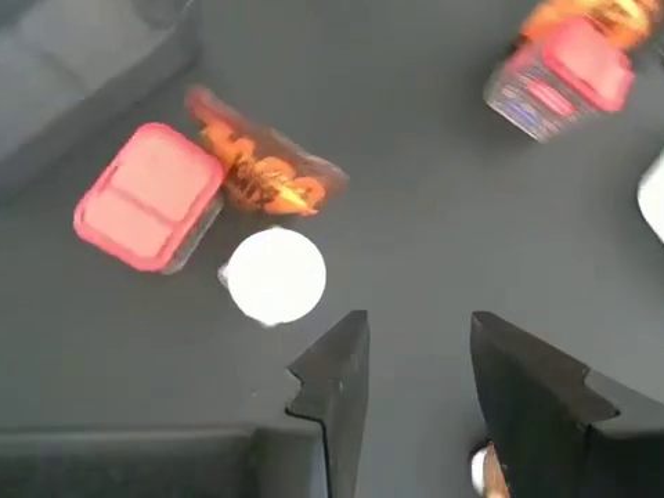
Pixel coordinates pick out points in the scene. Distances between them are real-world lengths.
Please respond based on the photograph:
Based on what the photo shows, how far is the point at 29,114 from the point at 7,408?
180mm

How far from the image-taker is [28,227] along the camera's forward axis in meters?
0.29

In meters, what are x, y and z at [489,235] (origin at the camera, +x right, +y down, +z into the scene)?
(0.131, -0.011, 0.364)

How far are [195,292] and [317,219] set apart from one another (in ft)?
0.32

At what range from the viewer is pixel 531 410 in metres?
0.07

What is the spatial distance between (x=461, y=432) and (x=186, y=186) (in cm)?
27.3

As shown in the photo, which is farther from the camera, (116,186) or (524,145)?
(524,145)

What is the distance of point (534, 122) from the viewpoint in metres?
0.36

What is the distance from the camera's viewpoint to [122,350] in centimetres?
29.8

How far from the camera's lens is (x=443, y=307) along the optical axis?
0.35 m

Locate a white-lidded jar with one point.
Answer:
(275, 274)

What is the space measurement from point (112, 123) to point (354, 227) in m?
0.18

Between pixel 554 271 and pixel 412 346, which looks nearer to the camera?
pixel 412 346

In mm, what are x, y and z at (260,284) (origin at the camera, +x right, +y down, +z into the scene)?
(-33, 17, 215)

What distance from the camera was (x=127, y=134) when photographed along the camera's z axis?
307mm

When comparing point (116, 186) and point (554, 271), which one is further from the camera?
point (554, 271)

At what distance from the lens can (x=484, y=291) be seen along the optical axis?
0.36 metres

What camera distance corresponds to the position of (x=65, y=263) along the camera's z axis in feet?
0.97
